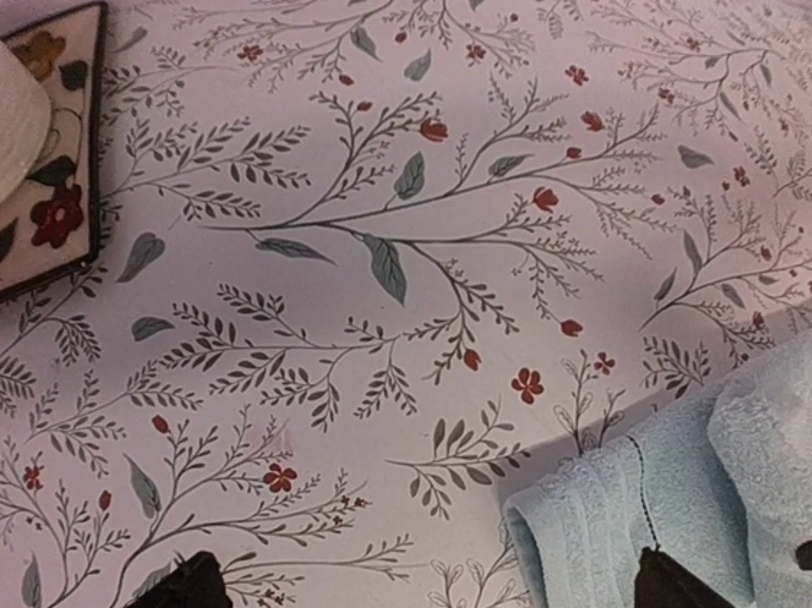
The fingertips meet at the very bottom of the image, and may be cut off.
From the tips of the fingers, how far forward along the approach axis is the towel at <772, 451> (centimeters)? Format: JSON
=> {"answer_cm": 7.4}
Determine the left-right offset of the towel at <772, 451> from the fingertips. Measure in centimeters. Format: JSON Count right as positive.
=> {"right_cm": 14.8}
